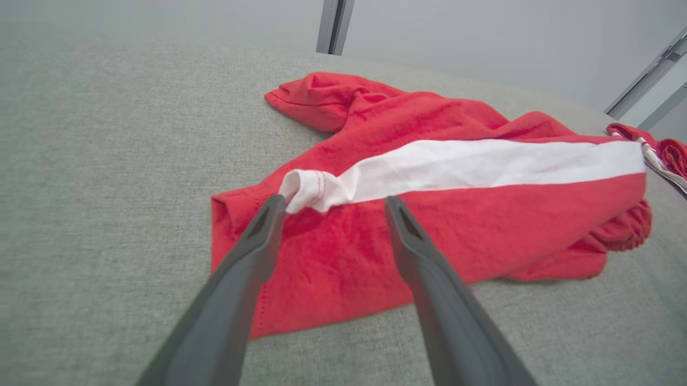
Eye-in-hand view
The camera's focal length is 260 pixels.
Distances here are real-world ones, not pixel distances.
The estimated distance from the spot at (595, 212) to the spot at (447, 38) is 655 millimeters.
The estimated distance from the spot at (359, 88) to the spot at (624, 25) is 1001 millimeters.
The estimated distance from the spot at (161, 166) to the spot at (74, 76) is 138 millimeters.
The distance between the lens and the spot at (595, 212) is 135 millimeters.
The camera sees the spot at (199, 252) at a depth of 122 millimeters.
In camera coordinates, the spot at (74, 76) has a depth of 196 millimeters.
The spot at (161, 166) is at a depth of 150 millimeters.
